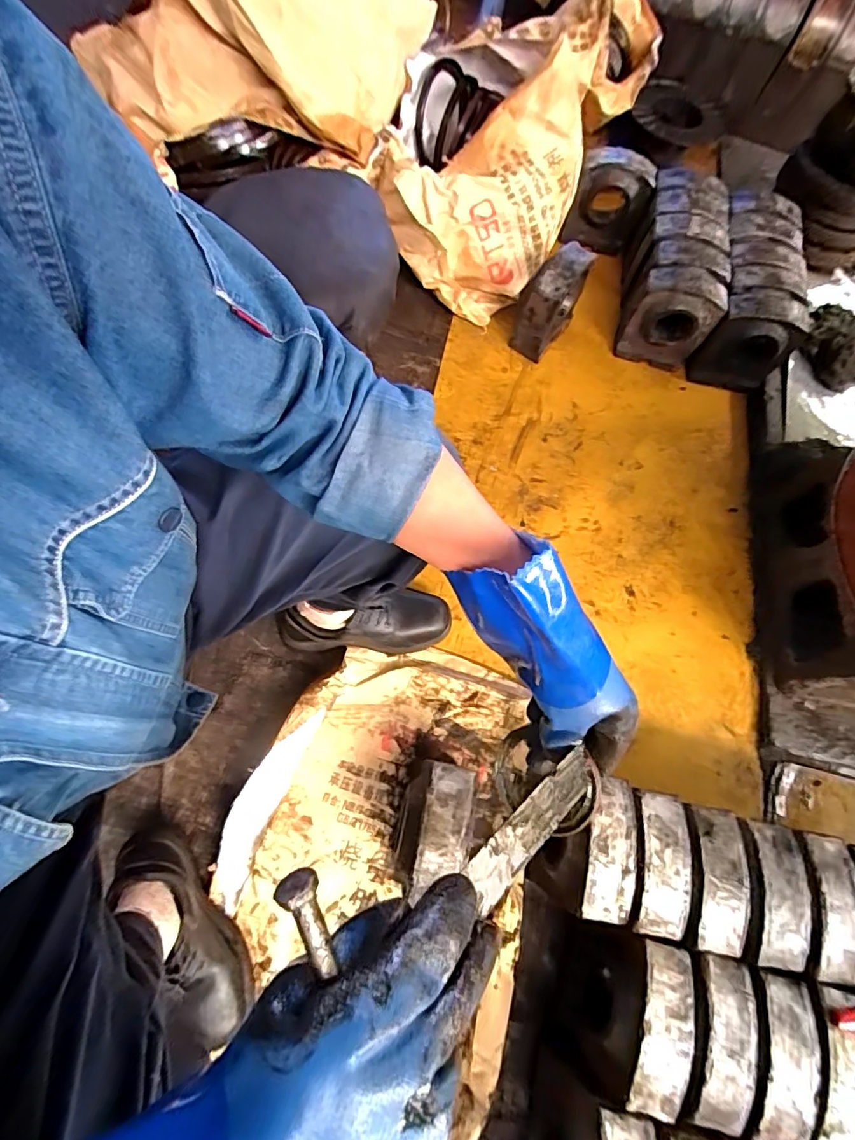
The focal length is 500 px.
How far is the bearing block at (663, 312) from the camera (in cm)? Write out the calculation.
Edges: (619, 309), (727, 309)
Actual span ≈ 22.3 cm
Span in pixels = 727 − 619 = 108 px
Depth = focal length × actual span ÷ span in pixels = 500 × 22.3 ÷ 108 = 103.2 cm
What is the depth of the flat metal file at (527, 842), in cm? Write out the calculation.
Edges: (589, 758), (476, 896)
Actual span ≈ 12.2 cm
Span in pixels = √((589 − 476)² + (896 − 758)²) = 178 px
Depth = focal length × actual span ÷ span in pixels = 500 × 12.2 ÷ 178 = 34.3 cm
